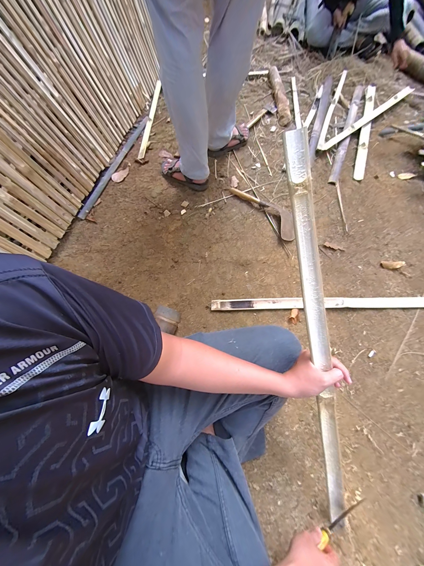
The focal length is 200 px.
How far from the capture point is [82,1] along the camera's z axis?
86.4 cm

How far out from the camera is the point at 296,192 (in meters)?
0.317

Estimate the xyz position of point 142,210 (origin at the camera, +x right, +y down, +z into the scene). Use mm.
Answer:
(-330, -339, 950)

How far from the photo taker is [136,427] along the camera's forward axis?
1.044 feet

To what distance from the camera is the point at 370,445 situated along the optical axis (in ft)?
1.949

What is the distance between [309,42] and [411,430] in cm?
250.3

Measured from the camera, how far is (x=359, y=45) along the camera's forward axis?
151.5 centimetres

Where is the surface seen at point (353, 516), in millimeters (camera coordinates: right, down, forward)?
(375, 618, 532)

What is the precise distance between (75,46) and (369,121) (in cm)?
155.9

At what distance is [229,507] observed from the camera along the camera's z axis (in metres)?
0.426

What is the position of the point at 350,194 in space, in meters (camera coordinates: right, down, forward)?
(0.690, -0.441, 1.000)

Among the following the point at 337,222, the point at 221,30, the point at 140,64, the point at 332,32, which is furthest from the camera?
the point at 332,32

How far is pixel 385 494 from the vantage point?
545 mm

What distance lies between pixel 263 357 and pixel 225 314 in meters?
0.317

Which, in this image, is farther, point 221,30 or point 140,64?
point 140,64

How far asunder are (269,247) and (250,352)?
0.547 m

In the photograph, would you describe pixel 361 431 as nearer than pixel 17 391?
No

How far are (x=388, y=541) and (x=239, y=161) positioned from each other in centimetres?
147.3

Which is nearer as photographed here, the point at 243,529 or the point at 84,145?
the point at 243,529

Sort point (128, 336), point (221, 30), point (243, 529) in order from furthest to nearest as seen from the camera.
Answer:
point (221, 30) > point (243, 529) > point (128, 336)

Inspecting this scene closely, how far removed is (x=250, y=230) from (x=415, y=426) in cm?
86.0

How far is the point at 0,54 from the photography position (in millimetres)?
707

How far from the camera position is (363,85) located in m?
1.334
